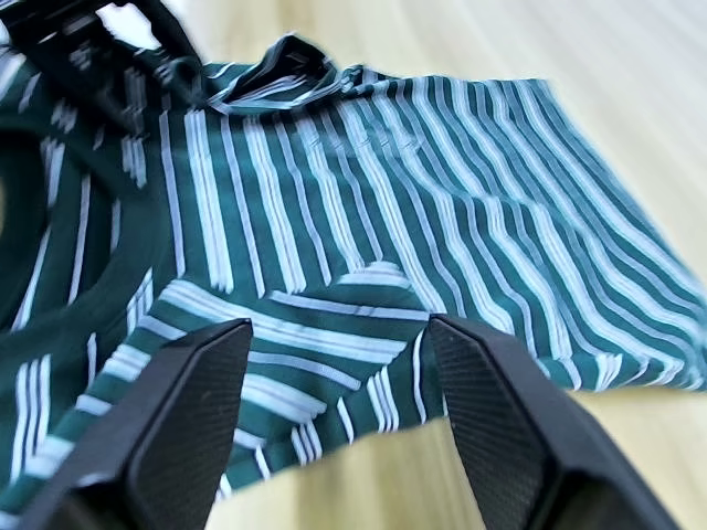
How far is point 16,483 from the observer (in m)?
0.127

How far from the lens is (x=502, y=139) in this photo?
268 mm

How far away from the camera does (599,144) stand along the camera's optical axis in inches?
10.69

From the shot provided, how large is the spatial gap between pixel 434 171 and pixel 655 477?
0.210m

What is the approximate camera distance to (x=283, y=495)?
139mm

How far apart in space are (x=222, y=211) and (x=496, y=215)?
17.0cm

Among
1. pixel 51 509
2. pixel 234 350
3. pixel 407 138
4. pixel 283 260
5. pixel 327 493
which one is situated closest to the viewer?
pixel 51 509

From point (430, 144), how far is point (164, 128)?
0.603 ft

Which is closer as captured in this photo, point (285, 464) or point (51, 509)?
point (51, 509)

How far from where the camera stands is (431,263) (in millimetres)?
197

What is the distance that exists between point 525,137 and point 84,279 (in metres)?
0.316

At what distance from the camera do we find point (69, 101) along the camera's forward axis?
0.635ft

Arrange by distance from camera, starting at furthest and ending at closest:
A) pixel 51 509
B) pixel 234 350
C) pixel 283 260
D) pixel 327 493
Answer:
pixel 283 260 > pixel 327 493 > pixel 234 350 > pixel 51 509

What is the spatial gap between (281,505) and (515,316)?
0.147 meters

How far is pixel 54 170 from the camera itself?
0.592ft

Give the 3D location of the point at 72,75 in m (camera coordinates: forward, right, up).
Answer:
(0.188, -0.159, 0.120)

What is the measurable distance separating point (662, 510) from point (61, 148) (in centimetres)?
27.0

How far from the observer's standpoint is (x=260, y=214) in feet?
0.645

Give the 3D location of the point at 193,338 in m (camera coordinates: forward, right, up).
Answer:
(0.077, -0.036, -0.012)

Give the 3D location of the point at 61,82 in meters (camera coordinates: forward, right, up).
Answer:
(0.186, -0.164, 0.115)

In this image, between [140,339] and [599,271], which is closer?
[140,339]

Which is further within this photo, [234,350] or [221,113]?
[221,113]

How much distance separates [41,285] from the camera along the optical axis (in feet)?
0.520
